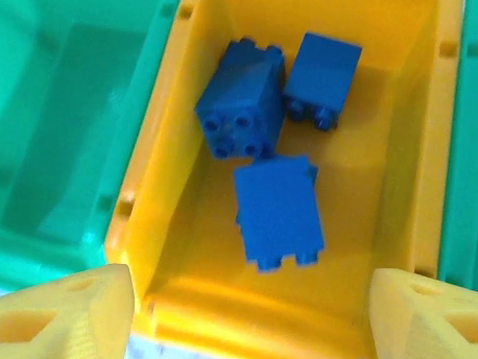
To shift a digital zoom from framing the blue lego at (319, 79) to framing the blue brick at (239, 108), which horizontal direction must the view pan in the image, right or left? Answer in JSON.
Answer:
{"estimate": "left"}
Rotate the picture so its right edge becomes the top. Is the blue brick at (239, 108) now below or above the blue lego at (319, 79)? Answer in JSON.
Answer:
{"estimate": "below"}
